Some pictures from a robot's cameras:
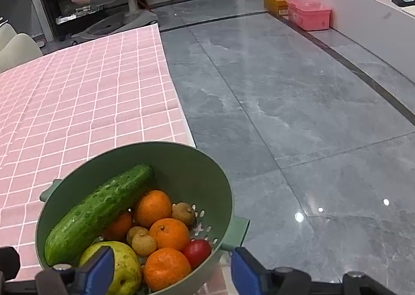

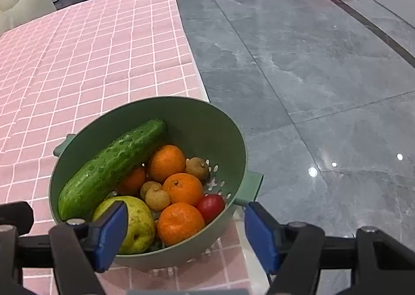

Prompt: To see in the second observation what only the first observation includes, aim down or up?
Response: Up.

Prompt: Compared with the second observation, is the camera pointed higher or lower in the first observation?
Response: Higher.

